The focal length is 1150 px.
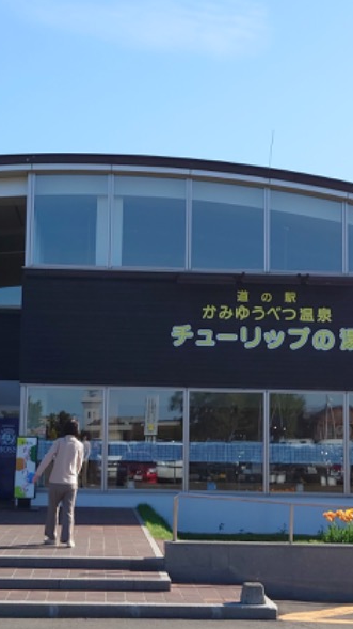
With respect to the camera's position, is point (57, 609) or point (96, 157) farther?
point (96, 157)

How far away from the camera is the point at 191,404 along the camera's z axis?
73.1 feet

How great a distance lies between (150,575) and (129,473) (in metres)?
8.63

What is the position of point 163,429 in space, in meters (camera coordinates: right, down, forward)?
(-0.25, 2.22, 22.18)

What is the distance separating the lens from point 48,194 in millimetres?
22495

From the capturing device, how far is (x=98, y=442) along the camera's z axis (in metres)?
22.0

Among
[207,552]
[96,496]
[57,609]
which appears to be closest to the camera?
[57,609]

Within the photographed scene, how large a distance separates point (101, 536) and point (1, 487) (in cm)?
580

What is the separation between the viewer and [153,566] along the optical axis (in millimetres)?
13866

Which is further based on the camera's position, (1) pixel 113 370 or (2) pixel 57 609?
(1) pixel 113 370

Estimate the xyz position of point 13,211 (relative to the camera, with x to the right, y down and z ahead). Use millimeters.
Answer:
(-3440, -2157, 24001)

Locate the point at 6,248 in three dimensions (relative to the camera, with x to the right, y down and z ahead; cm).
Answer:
(-393, -153, 2639)

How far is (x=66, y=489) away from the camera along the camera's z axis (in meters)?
14.8

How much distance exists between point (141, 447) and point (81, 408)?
54.5 inches

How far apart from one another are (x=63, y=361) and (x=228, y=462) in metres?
3.73

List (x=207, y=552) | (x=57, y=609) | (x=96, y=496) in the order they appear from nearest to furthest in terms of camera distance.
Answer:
(x=57, y=609), (x=207, y=552), (x=96, y=496)

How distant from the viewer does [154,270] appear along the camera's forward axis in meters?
22.4

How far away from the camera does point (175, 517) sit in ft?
49.2

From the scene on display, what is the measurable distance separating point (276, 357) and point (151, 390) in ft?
8.33

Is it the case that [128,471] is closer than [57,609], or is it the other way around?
[57,609]

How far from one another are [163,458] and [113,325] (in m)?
2.74

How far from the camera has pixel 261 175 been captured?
890 inches

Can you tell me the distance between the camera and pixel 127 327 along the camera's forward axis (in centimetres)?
2222
